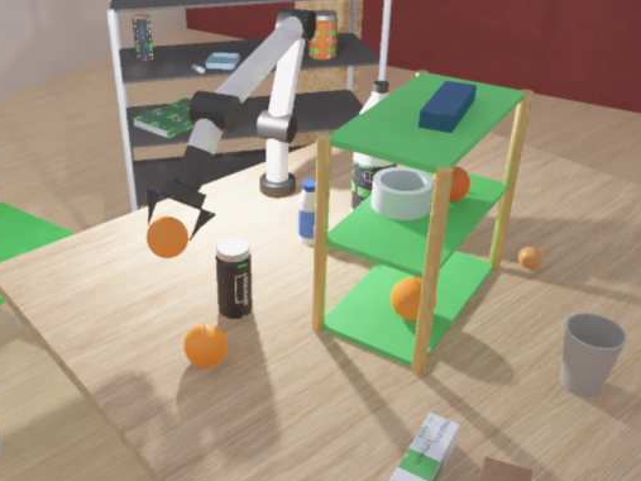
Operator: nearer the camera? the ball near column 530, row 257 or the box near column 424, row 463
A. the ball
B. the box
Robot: B
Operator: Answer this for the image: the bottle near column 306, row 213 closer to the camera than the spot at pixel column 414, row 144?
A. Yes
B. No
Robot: B
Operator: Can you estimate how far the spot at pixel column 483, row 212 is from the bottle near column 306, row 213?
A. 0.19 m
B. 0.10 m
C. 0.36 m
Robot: C
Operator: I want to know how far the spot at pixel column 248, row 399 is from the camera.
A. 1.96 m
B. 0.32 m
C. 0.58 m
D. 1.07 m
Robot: D
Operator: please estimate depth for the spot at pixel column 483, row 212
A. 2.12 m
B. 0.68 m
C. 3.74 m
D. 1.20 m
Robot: D
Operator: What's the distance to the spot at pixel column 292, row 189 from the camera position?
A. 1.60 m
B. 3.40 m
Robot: A
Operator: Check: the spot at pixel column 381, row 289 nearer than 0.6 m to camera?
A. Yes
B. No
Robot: B
